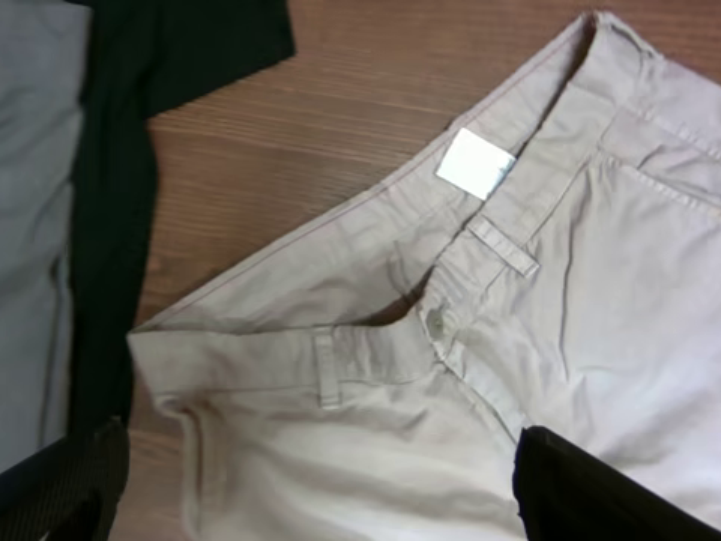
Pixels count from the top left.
Prompt: Is the white label more than 21 mm wide from edge to edge? Answer yes or no.
Response: Yes

Prompt: in the picture, is the white label down or up relative to the khaki shorts at (598,292)?
Response: up

Prompt: Which direction, right or left, would a robot push the khaki shorts at (598,292) to get it to the white label?
Response: left

